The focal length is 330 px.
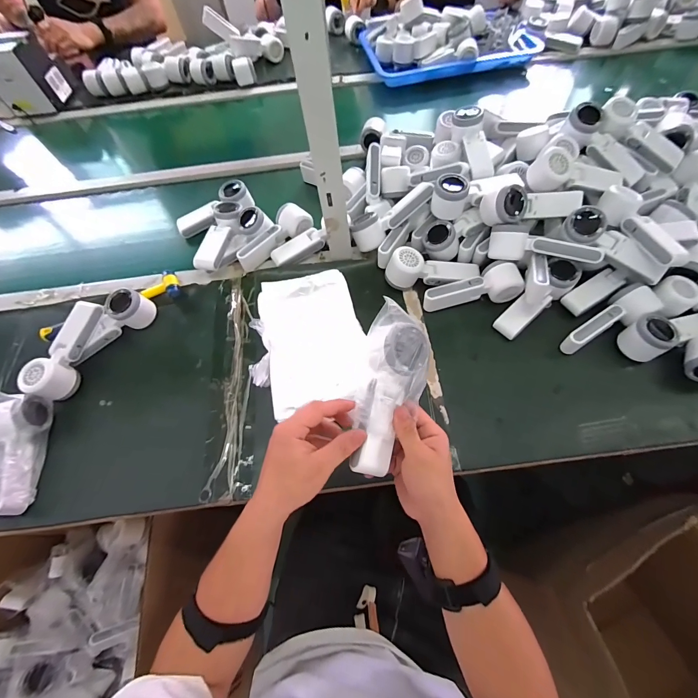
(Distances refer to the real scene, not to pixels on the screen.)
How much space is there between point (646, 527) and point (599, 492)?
0.70 m

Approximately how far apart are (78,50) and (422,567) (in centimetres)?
168.1

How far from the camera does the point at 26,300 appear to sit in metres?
0.68

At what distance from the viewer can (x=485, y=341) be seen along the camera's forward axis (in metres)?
0.55

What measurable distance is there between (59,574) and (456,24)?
1654mm

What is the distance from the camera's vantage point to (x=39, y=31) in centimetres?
108.6

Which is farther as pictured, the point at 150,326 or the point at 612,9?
the point at 612,9

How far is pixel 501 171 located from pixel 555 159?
103 mm

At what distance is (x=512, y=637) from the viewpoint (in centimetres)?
31.1

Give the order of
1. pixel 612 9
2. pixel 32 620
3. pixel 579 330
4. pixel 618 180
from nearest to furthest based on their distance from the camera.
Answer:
pixel 579 330
pixel 618 180
pixel 32 620
pixel 612 9

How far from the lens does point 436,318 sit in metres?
0.58

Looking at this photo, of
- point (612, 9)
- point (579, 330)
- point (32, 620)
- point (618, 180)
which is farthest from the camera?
point (612, 9)

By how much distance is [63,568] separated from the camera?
27.14 inches

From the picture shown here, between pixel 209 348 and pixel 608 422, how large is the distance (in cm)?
65.3

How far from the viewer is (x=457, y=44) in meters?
0.94

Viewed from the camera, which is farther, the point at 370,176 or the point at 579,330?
the point at 370,176

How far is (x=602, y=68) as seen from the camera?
3.344 feet

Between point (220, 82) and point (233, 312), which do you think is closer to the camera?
point (233, 312)

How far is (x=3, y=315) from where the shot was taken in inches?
26.97

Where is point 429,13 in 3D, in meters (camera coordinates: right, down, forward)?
(0.229, -0.941, 0.970)

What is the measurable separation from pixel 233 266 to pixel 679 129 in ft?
2.78

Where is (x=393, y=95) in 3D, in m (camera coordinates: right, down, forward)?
(0.142, -0.780, 1.059)

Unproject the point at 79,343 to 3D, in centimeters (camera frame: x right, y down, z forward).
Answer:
(-44.8, -0.6, 57.8)
